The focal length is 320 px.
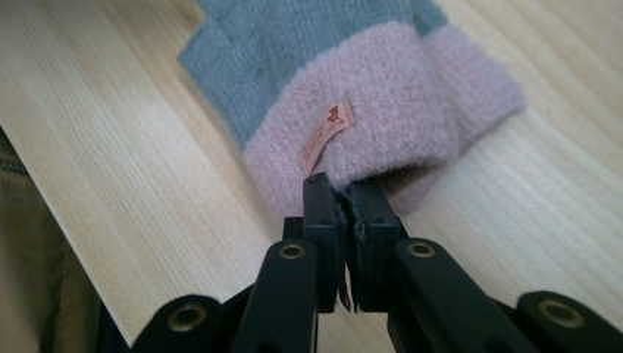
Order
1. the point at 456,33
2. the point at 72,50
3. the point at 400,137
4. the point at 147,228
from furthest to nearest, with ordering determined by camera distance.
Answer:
the point at 72,50, the point at 147,228, the point at 456,33, the point at 400,137

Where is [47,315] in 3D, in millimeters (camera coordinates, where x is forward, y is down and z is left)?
(185, 81, 153)

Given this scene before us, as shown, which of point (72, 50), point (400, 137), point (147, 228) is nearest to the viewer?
point (400, 137)

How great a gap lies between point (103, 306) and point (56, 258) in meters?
0.043

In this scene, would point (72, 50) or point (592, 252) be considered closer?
point (592, 252)

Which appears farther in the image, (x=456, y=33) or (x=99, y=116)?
(x=99, y=116)

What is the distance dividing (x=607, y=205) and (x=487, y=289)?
0.064 m

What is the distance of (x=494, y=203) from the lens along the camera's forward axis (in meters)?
0.143

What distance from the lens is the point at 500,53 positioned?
155mm

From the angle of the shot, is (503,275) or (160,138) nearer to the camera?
(503,275)

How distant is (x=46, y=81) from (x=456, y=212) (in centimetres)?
22.8

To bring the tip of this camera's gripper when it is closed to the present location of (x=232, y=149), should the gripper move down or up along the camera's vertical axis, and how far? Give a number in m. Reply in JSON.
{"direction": "up", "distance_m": 0.020}

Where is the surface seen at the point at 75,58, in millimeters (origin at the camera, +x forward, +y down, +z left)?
(179, -67, 133)

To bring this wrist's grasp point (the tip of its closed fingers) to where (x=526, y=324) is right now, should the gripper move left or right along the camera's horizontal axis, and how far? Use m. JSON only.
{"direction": "right", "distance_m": 0.028}

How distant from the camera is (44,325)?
18.2 centimetres

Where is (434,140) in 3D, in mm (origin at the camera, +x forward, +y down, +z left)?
(91, -10, -35)

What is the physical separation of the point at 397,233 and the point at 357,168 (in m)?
0.025

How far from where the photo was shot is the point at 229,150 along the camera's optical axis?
0.159 metres

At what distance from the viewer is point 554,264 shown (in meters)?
0.136

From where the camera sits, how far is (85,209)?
0.161 meters

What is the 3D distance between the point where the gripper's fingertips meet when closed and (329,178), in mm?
18

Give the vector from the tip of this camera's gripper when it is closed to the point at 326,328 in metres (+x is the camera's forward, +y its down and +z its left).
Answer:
(0.026, 0.060, 0.002)

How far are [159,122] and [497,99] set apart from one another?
16.1 centimetres

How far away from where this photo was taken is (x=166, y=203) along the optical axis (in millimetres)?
157

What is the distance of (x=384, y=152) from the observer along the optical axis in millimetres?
91

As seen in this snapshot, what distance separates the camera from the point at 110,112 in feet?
0.559

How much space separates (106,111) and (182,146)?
0.050 metres
